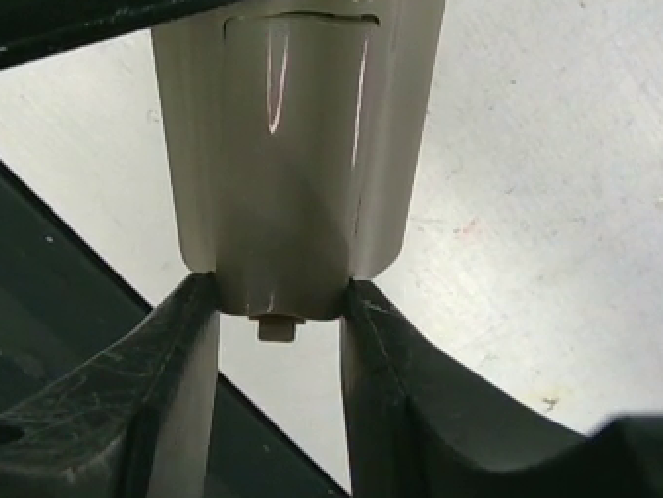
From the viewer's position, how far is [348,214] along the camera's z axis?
0.436ft

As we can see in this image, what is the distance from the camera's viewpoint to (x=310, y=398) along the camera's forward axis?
35.7 cm

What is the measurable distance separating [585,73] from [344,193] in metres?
0.187

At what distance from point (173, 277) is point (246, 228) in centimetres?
19.5

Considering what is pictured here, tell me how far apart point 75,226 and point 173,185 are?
0.608ft

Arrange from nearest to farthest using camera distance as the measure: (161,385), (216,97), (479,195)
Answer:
(161,385) → (216,97) → (479,195)

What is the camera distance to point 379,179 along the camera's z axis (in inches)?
5.29

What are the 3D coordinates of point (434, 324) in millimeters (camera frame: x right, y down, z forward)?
(44, 32, 339)

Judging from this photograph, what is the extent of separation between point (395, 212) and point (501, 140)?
167 millimetres

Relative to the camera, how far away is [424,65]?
12.8 cm

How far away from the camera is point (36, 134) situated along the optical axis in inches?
11.30

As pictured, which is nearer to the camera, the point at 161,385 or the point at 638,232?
the point at 161,385

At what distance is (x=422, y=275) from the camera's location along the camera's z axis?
0.326 m

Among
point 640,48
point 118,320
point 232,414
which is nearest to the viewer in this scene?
point 640,48

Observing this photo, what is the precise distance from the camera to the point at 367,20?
0.119 m

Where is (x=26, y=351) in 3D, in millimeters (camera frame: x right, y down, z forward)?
(-134, 45, 337)

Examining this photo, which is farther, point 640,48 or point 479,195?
point 479,195

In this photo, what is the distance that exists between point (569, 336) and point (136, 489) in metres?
0.303

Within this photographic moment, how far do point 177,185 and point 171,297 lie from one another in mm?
23

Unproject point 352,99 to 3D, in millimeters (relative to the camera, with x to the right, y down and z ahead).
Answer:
(3, -24, 123)

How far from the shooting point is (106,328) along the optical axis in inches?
13.13

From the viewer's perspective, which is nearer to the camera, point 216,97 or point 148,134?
point 216,97

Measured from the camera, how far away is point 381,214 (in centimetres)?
13.9
